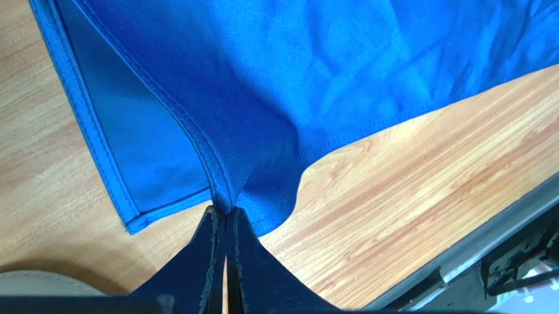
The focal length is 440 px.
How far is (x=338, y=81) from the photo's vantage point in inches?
9.43

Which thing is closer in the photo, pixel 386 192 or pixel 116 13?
pixel 116 13

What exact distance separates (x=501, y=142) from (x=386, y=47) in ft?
0.544

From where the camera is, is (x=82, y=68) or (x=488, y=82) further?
(x=488, y=82)

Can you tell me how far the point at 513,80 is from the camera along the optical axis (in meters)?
0.325

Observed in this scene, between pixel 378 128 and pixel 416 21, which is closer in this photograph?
pixel 416 21

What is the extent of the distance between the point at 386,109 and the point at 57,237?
0.644 ft

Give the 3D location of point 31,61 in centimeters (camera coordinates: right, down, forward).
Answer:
(-9.4, -3.6, 15.4)

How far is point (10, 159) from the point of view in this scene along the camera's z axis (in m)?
0.166

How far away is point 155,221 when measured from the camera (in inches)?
8.66

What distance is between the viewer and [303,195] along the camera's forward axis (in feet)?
0.882

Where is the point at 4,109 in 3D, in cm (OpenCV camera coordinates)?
(-10.6, -1.9, 15.6)

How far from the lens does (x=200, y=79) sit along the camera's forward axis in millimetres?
193

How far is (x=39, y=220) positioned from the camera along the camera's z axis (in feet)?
0.608

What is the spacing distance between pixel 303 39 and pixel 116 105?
0.096 m

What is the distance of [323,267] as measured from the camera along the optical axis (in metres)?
0.319

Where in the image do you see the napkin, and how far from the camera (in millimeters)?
[317,47], 222 millimeters

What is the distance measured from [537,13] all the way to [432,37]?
3.48 inches
